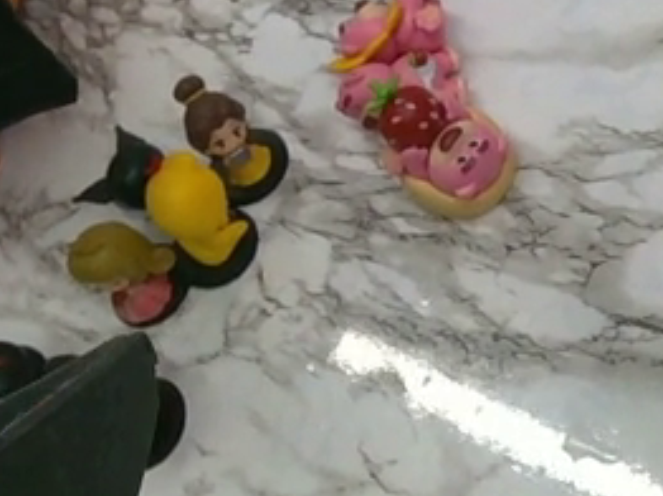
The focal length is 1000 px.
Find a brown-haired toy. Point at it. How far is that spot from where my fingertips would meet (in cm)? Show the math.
Where the fingertips would meet: pixel (424, 357), depth ≈ 14.9 cm
Brown-haired toy: pixel (246, 155), depth ≈ 50.1 cm
Forward = object depth − fingertip depth = 50.1 − 14.9 = 35.2 cm
Right of the fingertips ≈ -10.4 cm
Down from the fingertips ≈ -5.5 cm
Distance = √(forward² + right² + down²) = √(35.2² + (-10.4)² + (-5.5)²) = 37.1 cm
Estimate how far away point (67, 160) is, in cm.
57.6
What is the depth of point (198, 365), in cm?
48.9
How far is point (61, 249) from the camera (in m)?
0.547
